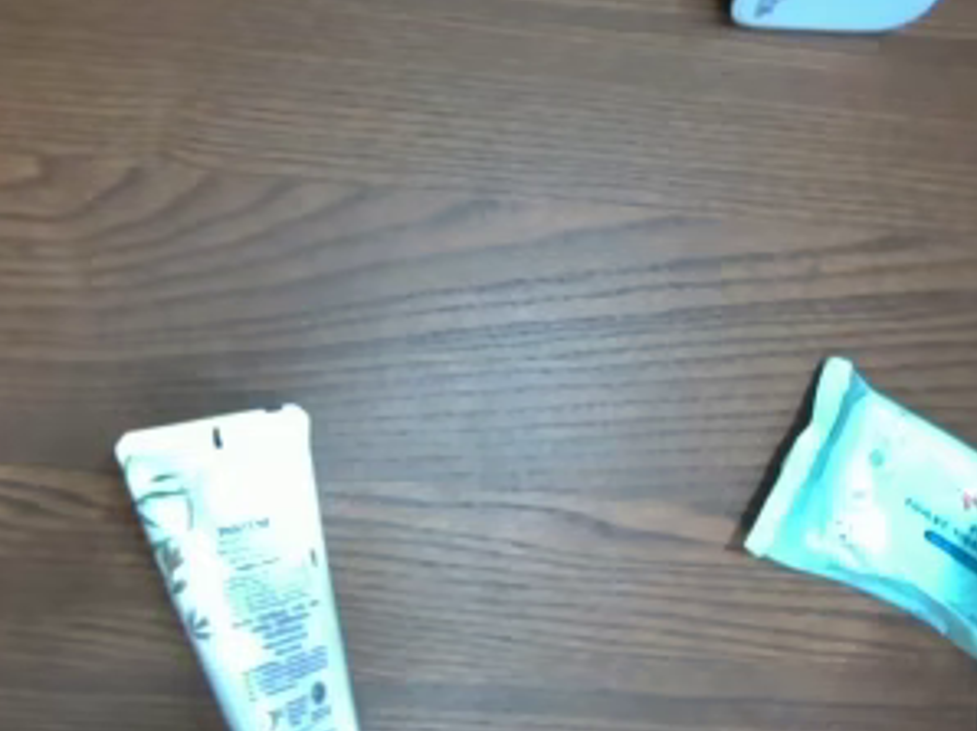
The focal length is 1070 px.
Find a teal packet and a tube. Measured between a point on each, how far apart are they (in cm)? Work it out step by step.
Teal packet: at (899, 516), depth ≈ 40.8 cm
Tube: at (214, 473), depth ≈ 38.3 cm
Offset in the image plane ≈ 25.9 cm
Depth offset = 40.8 - 38.3 = 2.5 cm
Straight-line distance = sqrt(offset in the image plane^2 + depth offset^2) = sqrt(25.9^2 + 2.5^2) = 26.0 cm
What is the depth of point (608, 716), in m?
0.41
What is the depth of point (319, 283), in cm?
43.2
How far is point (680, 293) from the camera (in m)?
0.45
